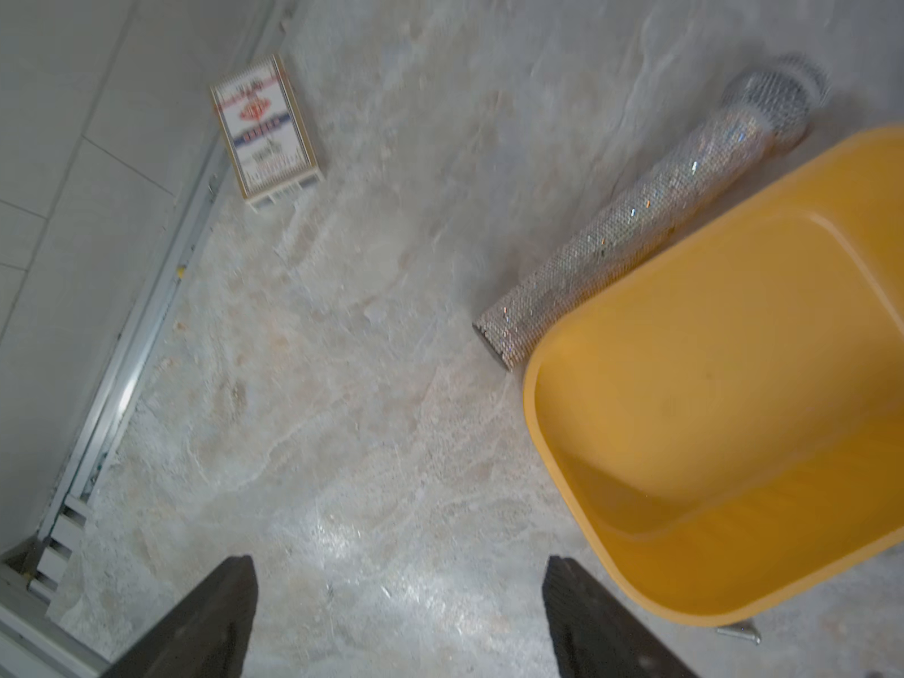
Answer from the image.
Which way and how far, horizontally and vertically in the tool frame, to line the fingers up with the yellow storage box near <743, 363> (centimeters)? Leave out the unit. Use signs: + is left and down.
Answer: (-21.8, 2.6)
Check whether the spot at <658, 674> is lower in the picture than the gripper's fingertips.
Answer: yes
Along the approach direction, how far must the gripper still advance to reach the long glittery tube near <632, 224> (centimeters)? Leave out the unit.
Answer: 17.4
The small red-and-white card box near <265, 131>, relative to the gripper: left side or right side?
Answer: left
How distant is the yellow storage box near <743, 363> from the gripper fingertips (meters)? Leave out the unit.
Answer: 0.267
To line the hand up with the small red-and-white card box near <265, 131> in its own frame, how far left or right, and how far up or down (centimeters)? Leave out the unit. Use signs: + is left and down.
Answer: (9.8, -9.9)
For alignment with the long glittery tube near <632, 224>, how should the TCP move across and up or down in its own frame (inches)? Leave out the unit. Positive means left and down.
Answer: (-5.5, -2.0)
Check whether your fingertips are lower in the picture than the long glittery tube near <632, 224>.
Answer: yes
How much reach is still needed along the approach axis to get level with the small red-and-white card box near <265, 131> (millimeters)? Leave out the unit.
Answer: 247
